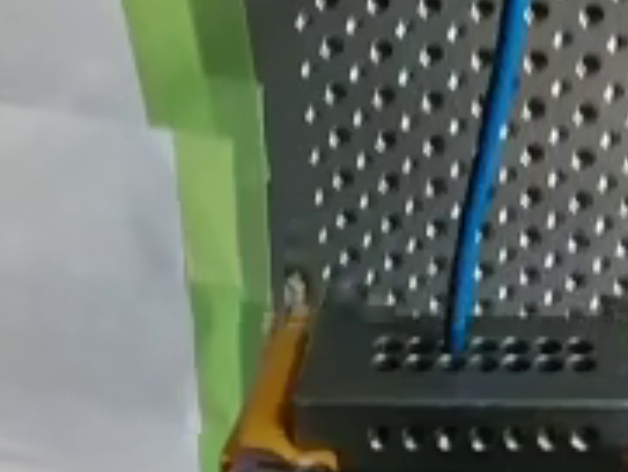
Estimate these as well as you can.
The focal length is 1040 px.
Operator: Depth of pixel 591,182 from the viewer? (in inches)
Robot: 15.9in
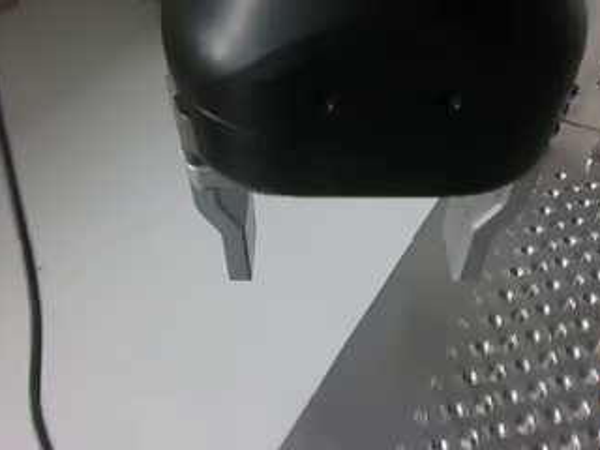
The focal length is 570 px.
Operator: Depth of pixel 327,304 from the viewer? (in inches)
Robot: 12.5in
